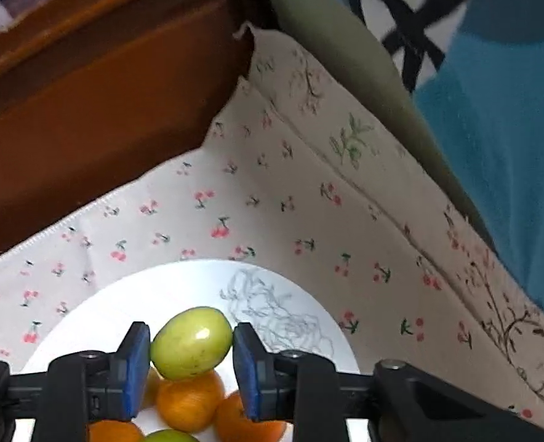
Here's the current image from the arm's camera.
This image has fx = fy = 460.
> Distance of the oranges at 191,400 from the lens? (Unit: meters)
0.191 meters
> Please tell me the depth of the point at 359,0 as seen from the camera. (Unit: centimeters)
16.1 centimeters
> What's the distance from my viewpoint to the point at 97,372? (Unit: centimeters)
9.7 centimeters
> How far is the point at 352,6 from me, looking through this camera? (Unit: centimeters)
16.8 centimeters
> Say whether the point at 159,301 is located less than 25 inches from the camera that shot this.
yep
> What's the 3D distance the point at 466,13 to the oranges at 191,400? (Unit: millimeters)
182 millimeters
